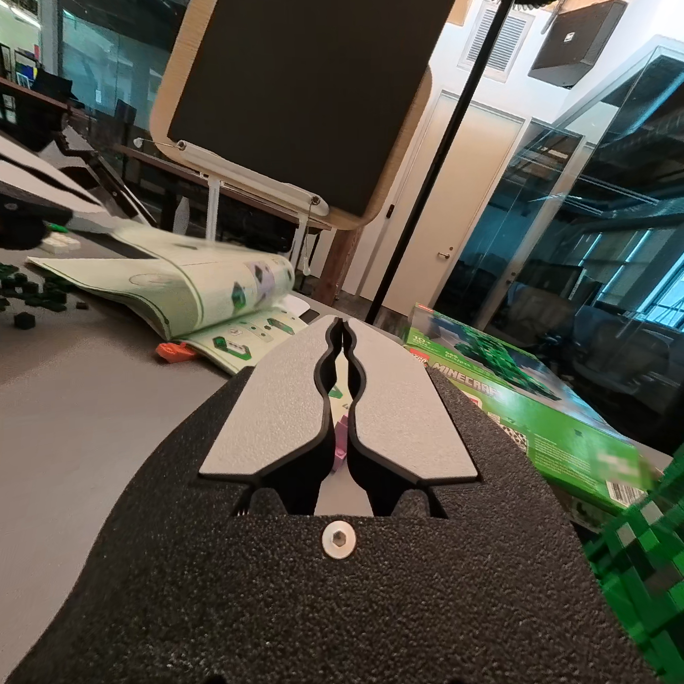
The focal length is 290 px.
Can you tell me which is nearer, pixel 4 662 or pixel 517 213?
pixel 4 662

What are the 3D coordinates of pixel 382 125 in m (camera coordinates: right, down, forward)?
(0.051, -0.272, 0.361)

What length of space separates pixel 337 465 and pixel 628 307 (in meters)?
6.71

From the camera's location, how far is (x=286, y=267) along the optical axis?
0.41 meters

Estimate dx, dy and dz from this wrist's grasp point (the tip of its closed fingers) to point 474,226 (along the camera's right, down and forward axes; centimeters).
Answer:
(153.4, -133.5, 318.4)

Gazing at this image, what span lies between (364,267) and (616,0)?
9.647 ft

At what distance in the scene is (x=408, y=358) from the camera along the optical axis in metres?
0.10

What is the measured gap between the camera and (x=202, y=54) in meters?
0.38

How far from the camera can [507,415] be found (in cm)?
24.6

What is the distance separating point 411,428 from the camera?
0.244 feet

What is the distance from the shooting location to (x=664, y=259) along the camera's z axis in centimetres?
463.4

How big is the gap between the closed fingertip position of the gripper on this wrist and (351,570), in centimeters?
10.8

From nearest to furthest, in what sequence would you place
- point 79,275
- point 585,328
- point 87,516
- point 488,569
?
point 488,569
point 87,516
point 79,275
point 585,328

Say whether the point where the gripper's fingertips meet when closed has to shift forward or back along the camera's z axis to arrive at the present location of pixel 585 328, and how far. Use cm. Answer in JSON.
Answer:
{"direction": "forward", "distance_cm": 289.7}

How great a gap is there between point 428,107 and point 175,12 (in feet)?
10.83

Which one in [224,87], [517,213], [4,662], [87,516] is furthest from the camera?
[517,213]

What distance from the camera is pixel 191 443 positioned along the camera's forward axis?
2.76 inches

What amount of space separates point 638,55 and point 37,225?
3.22 meters

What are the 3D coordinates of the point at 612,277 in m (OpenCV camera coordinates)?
(4.581, -1.087, 4.853)

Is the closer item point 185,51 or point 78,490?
point 78,490

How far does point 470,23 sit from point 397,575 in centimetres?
434.3

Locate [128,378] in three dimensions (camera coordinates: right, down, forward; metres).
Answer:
(-0.159, 0.027, 0.215)

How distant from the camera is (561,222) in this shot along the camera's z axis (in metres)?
3.65

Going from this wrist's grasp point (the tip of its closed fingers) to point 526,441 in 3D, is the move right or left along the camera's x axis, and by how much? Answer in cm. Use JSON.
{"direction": "right", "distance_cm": 14.9}

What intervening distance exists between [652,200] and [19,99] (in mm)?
7139

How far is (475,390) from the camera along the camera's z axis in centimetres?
25.7
